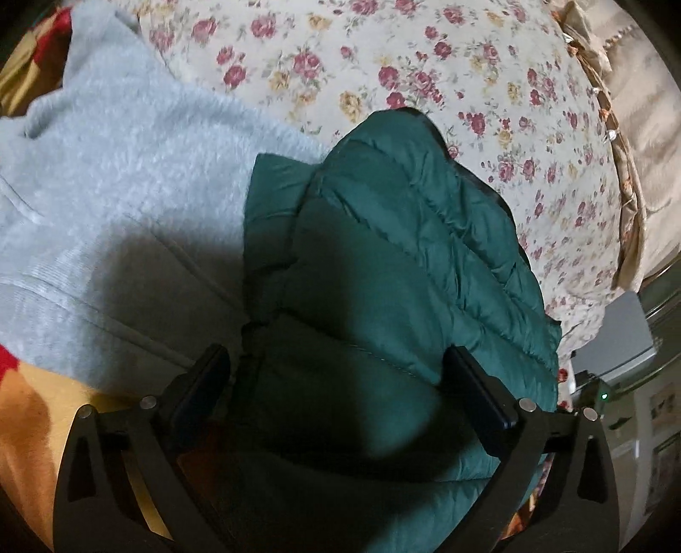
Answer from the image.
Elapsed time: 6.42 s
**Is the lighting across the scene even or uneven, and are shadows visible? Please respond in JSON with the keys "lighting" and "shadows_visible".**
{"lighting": "uneven", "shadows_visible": true}

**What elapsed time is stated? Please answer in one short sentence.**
The stated elapsed time is 6.42 s.

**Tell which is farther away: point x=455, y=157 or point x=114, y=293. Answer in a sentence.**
From the camera's viewpoint, the farther of point x=455, y=157 and point x=114, y=293 is point x=455, y=157.

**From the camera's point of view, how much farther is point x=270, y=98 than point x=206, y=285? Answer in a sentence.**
From the viewpoint, point x=270, y=98 is farther than point x=206, y=285 by approximately 6.6 centimetres.

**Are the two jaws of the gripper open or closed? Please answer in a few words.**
The jaws are open.

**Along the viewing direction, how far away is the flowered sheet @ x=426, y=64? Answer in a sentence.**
The range from the camera to the flowered sheet @ x=426, y=64 is 19.0 centimetres.

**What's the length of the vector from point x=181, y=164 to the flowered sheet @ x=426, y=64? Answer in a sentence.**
The distance from point x=181, y=164 to the flowered sheet @ x=426, y=64 is 24.8 centimetres.

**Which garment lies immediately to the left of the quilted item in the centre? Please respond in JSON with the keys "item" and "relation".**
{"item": "grey fabric garment", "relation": "left of the quilted item"}

